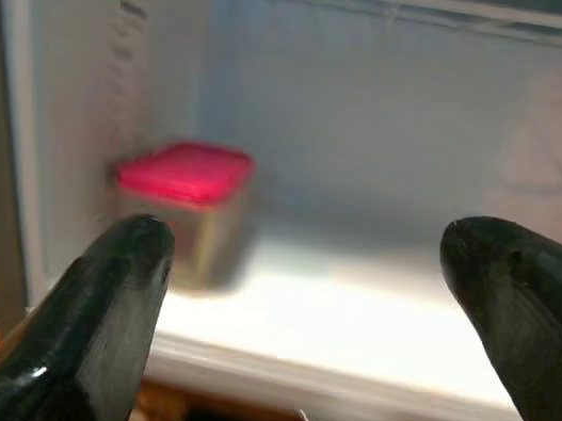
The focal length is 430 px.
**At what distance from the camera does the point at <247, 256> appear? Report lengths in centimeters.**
33.2 centimeters

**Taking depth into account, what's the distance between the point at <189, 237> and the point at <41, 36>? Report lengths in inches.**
5.0 inches

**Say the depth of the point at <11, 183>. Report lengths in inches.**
8.3 inches

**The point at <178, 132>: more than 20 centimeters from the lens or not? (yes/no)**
yes

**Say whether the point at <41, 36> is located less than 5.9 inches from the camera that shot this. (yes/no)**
no

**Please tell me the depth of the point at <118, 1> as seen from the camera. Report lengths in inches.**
9.7 inches

